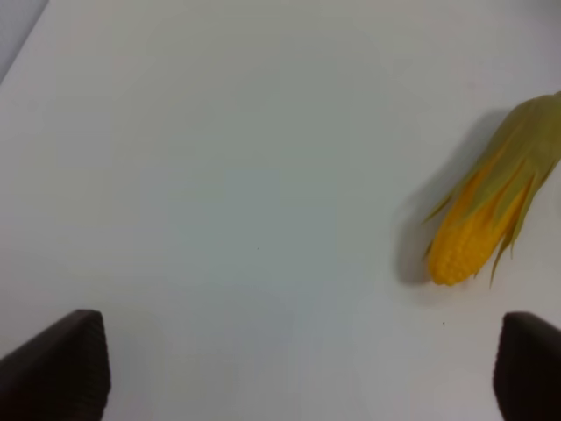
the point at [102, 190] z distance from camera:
417 millimetres.
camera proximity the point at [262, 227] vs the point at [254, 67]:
The point at [262, 227].
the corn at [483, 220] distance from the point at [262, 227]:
157 millimetres.
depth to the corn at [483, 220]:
352 millimetres.
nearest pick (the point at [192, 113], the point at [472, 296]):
The point at [472, 296].
